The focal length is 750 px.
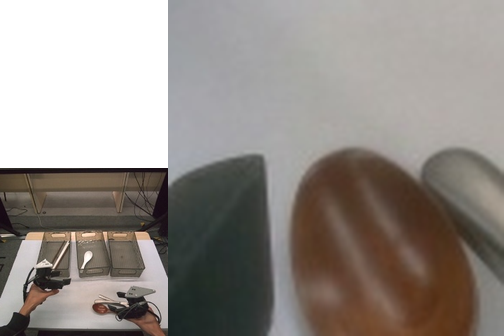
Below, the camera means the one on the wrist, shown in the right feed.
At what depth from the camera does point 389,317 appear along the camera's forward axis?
6.69 inches

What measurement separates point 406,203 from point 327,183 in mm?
21

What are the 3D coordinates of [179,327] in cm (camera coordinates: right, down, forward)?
(-1.4, 1.5, 7.3)

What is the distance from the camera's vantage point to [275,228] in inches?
8.38

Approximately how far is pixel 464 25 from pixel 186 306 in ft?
0.608

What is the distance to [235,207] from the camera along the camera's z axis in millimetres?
88

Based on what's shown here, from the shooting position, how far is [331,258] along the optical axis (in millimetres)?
178

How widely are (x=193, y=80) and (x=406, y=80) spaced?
7.0 centimetres

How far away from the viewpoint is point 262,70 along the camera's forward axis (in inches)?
9.76

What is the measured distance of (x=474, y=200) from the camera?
194 mm

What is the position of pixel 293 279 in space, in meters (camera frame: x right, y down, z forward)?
(-0.010, 0.027, 0.185)

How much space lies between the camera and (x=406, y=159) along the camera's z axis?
216 mm

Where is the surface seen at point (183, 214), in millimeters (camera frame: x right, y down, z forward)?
(-17, 5, 86)

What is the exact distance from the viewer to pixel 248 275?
93 mm

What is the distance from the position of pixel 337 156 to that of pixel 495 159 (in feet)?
0.151

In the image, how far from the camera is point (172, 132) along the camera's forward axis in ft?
0.790
